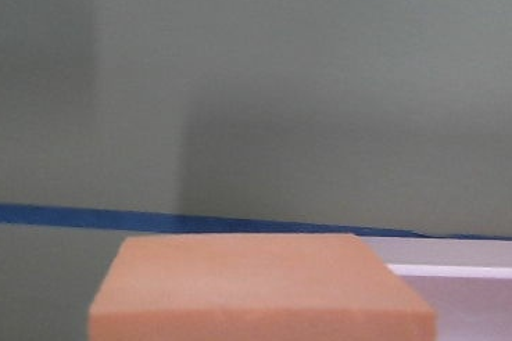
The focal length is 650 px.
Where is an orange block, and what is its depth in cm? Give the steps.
Location: (210, 322)
Endpoints: (89, 322), (434, 322)
Span in the image = 434 - 89 = 345 px
Physical span ≈ 7.2 cm
Distance = focal length × physical span / span in the image = 650 × 7.2 / 345 = 13.6 cm
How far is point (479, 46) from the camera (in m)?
0.342
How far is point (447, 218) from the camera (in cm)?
33.4
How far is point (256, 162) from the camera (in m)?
0.326
